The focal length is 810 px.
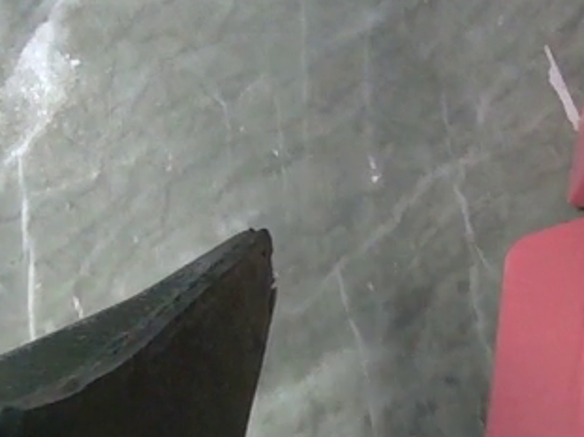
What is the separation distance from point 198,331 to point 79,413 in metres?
0.032

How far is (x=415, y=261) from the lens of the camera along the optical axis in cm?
19.0

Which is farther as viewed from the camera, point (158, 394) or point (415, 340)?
point (415, 340)

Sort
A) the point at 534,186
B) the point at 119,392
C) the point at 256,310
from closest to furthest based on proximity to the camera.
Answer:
the point at 119,392 < the point at 256,310 < the point at 534,186

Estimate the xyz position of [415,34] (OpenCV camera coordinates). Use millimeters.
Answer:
(30, -44, 191)

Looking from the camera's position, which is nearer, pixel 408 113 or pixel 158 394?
pixel 158 394

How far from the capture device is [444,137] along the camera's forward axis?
0.621 ft

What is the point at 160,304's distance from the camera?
11.2 centimetres

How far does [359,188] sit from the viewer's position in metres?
0.193

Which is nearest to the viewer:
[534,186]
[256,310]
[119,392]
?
[119,392]

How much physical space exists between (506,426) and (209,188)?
8.9 centimetres

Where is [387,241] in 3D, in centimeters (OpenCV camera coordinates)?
(2.3, 0.5, 19.1)

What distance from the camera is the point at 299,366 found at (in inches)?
7.66

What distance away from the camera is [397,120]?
0.192m

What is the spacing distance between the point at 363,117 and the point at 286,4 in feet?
0.110

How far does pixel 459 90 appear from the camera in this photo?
18.9 centimetres

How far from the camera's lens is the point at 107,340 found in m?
0.101

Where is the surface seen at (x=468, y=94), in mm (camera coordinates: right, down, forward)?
(42, -29, 188)

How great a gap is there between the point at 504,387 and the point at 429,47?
0.082 metres

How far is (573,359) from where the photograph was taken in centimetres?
18.1

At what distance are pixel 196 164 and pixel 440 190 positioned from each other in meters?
0.058

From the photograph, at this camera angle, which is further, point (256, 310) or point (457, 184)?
point (457, 184)

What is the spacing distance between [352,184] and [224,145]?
0.104ft
